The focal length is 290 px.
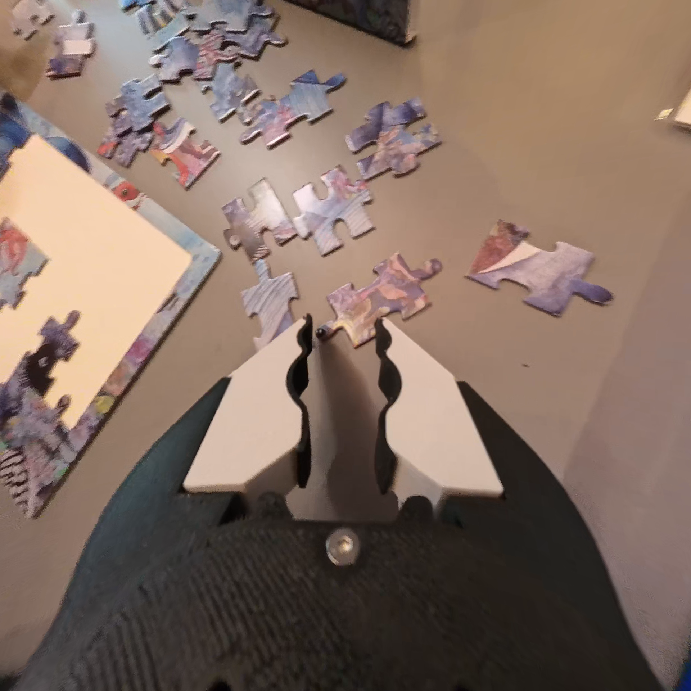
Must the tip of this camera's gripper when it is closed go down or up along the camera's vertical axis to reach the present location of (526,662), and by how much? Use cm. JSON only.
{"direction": "down", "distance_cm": 5.6}

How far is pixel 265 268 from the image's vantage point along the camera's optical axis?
176 mm

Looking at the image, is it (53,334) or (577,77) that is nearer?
(577,77)

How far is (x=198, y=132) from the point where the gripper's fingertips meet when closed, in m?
0.175

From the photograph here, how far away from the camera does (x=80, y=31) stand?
239 millimetres

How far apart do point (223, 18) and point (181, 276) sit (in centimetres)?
18.9

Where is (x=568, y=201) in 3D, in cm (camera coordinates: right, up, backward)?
(11.0, 7.1, -14.4)

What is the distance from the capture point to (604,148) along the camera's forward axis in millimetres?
143

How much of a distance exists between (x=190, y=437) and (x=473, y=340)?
0.421 ft

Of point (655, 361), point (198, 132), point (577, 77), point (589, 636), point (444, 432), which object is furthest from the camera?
point (198, 132)

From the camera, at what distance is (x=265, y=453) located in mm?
70

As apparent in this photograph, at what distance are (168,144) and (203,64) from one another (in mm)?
62

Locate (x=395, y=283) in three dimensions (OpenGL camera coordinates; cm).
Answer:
(2.7, 3.4, -15.8)

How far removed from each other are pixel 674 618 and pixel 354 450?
0.463 ft

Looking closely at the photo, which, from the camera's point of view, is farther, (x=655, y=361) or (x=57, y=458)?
(x=57, y=458)

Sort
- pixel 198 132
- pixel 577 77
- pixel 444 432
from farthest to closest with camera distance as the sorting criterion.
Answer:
pixel 198 132 > pixel 577 77 > pixel 444 432

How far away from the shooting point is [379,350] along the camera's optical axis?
0.424 feet

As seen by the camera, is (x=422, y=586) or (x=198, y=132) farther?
(x=198, y=132)

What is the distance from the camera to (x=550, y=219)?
0.145 m

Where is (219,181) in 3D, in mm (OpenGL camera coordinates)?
(-83, 108, -192)

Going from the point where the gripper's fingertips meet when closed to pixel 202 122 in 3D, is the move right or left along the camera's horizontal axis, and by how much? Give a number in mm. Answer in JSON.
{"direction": "left", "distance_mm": 99}

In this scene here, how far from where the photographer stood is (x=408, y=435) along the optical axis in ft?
0.245

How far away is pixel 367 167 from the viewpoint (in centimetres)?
16.9

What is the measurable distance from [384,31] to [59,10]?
0.301m

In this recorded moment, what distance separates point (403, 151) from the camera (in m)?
0.165

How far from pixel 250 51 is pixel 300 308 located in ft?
0.609

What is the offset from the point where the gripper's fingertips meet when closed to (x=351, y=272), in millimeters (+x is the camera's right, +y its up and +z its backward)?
(4, 27, -12)
